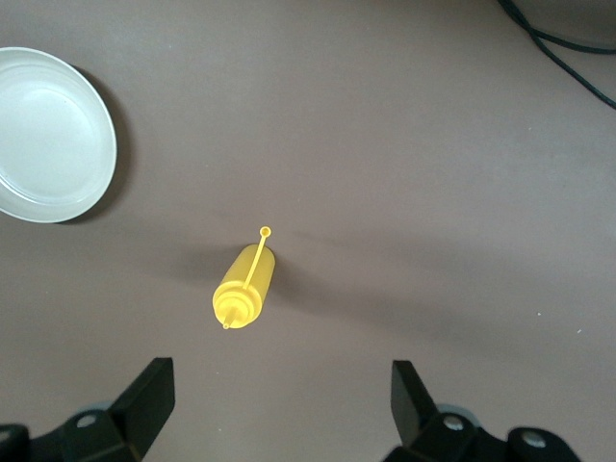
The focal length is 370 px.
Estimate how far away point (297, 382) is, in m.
0.534
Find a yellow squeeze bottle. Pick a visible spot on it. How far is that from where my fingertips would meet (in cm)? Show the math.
Where the fingertips would meet: pixel (285, 368), depth: about 16.4 cm
Yellow squeeze bottle: pixel (241, 294), depth: about 34.1 cm
Ahead = object depth - fingertip depth = 34.1 - 16.4 = 17.7 cm
Right of the fingertips: about -5.3 cm
Down from the fingertips: about -0.4 cm
Total distance = sqrt(ahead^2 + right^2 + down^2) = sqrt(17.7^2 + (-5.3)^2 + (-0.4)^2) = 18.5 cm
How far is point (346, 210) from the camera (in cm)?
47.5
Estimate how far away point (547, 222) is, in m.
0.478
